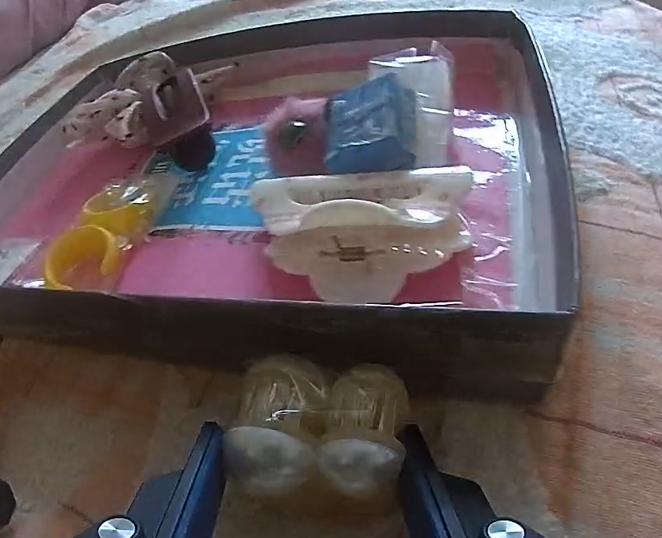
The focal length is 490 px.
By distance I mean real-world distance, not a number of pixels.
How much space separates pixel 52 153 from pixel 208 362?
23.7 centimetres

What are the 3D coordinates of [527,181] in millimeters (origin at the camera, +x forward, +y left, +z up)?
(188, -80, 37)

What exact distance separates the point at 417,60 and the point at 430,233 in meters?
0.12

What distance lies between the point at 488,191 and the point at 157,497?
161 mm

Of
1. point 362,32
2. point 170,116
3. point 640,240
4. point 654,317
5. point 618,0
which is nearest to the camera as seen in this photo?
point 654,317

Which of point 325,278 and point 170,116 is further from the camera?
point 170,116

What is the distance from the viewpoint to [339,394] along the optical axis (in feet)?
0.36

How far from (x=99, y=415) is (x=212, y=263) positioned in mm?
73

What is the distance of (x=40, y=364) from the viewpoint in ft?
0.56

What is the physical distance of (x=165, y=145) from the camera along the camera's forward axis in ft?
0.72

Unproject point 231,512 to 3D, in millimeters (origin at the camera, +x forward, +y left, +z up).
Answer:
(118, 27, -65)

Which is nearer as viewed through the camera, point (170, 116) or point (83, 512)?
point (83, 512)

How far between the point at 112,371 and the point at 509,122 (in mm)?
208

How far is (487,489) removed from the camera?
0.11m

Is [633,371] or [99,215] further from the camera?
[99,215]

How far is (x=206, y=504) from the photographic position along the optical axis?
3.52 inches

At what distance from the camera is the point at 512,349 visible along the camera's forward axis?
10.7 cm

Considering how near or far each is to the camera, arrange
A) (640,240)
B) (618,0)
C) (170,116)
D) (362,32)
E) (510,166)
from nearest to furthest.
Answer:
(640,240)
(510,166)
(170,116)
(362,32)
(618,0)

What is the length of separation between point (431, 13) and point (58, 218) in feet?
0.80

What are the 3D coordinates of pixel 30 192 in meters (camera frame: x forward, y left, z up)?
(0.275, 0.195, 0.054)

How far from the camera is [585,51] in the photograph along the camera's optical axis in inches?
10.66

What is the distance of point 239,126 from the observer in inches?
10.50

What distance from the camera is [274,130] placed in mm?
196
